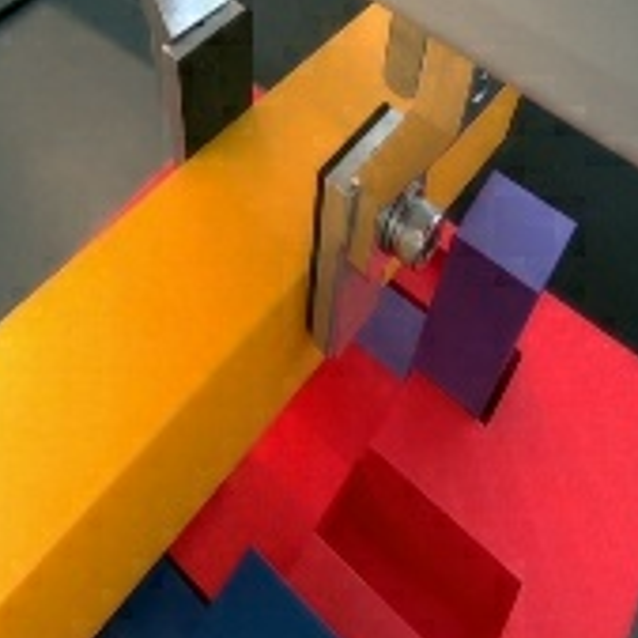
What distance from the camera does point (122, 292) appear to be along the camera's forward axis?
11.4 cm

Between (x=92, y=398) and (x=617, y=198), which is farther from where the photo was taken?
(x=617, y=198)

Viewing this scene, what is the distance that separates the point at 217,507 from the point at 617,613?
136mm

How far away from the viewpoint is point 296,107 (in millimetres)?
151

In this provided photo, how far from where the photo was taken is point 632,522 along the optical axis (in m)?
0.22

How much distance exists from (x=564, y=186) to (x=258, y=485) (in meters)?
0.20

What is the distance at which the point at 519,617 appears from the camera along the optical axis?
0.639 feet

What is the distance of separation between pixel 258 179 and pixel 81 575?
2.94 inches

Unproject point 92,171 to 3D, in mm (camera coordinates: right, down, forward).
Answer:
(-136, -67, 344)

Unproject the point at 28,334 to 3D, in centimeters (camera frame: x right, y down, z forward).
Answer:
(-5.5, 0.2, 10.5)

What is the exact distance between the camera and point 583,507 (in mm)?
218

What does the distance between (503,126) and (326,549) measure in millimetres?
117

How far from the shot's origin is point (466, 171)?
0.18 m

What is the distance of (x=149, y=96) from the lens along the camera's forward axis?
1.257 feet

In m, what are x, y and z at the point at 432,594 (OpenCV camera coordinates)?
(0.045, 0.083, 0.238)

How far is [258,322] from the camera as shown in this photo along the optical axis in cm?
11.5

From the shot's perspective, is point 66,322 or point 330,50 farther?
point 330,50

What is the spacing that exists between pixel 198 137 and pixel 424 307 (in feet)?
0.51

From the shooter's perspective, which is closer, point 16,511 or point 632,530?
point 16,511

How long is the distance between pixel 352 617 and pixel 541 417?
0.318 feet

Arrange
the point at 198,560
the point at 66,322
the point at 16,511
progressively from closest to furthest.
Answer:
1. the point at 16,511
2. the point at 66,322
3. the point at 198,560

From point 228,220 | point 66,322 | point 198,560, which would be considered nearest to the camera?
point 66,322

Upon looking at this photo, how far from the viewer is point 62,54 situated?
394 mm
